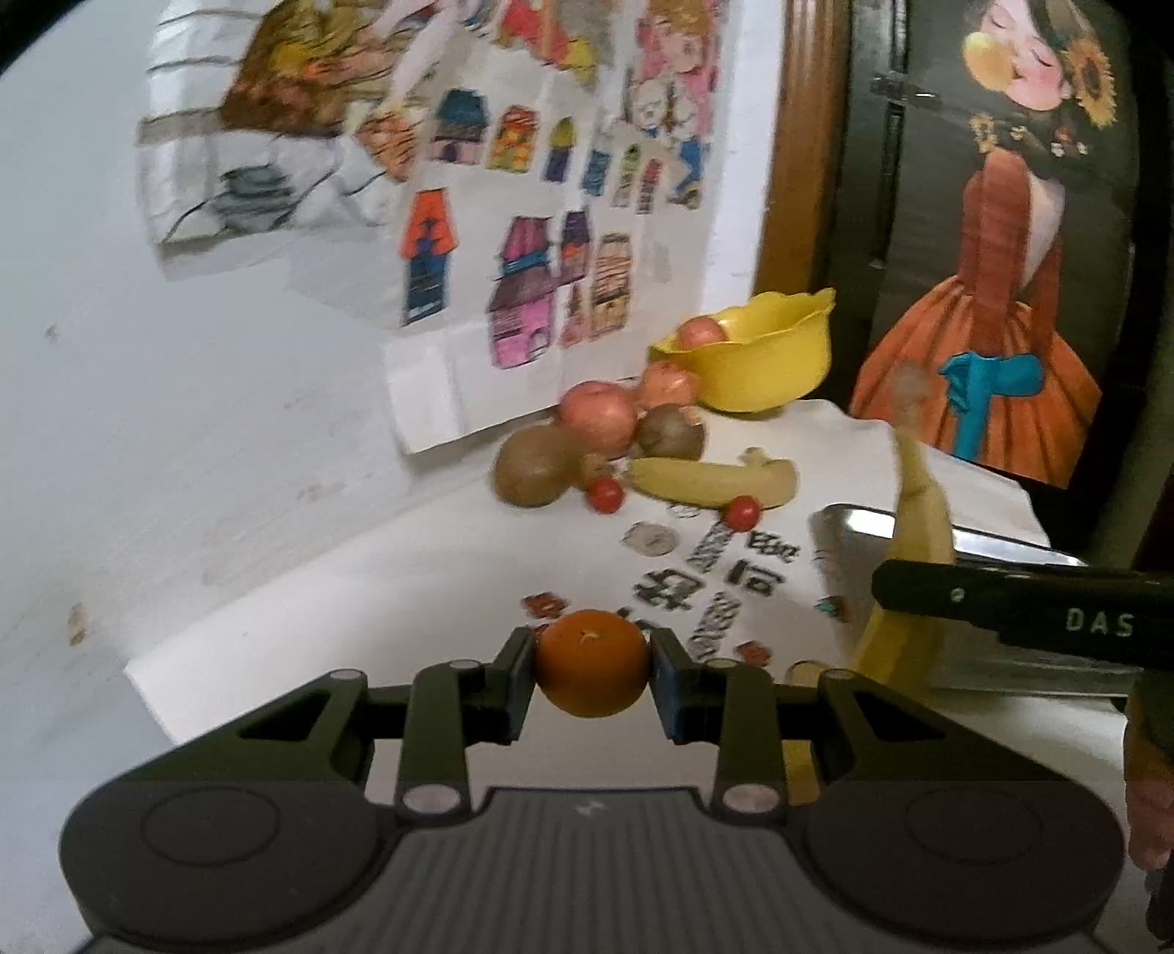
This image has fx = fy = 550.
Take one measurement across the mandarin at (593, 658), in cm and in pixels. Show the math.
Physical span ~ 3.0 cm
Edges: (593, 610), (593, 718)
Apparent span = 718 - 610 = 108 px
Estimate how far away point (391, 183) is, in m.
0.235
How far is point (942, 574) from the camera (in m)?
0.142
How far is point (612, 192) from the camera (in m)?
0.425
